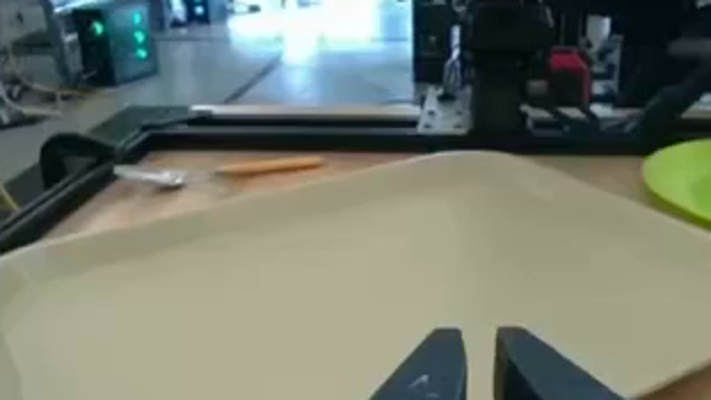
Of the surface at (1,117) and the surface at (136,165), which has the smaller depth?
the surface at (136,165)

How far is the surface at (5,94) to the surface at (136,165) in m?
approximately 3.500 m

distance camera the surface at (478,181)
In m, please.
approximately 0.667 m

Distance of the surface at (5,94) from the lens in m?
approximately 3.854 m

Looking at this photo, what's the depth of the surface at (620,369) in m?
approximately 0.390 m

